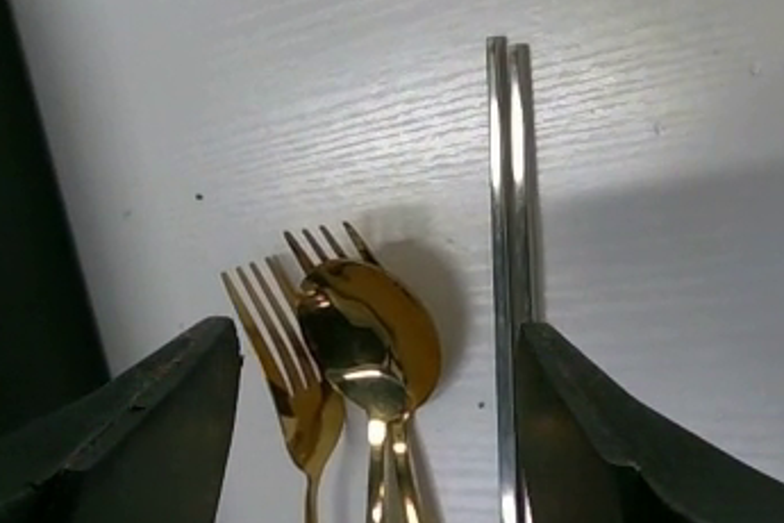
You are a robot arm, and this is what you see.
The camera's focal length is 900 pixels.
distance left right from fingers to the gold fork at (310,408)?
Left by 2.0 centimetres
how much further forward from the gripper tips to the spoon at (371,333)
3.4 centimetres
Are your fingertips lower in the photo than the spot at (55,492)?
No
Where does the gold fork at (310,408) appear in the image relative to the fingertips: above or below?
Below
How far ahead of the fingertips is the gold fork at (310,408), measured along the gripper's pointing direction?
3.3 centimetres
